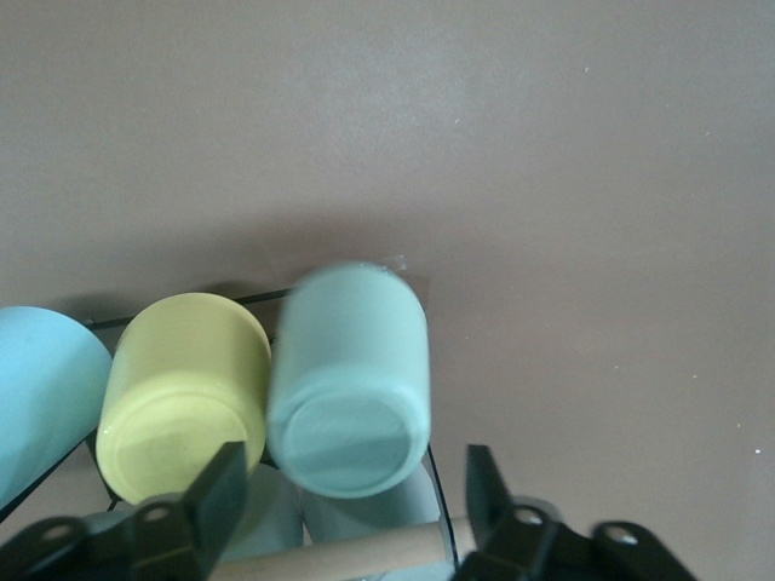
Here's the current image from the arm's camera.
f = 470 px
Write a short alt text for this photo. Pastel cups rest upside down on a dark wire rack, with black gripper jaws in the foreground.
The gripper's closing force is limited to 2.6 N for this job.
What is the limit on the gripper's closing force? The closing force is limited to 2.6 N.
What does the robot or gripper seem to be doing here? Handling cups on a rack
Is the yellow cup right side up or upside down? Upside down
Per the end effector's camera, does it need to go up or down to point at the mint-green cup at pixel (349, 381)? Up, in its own frame.
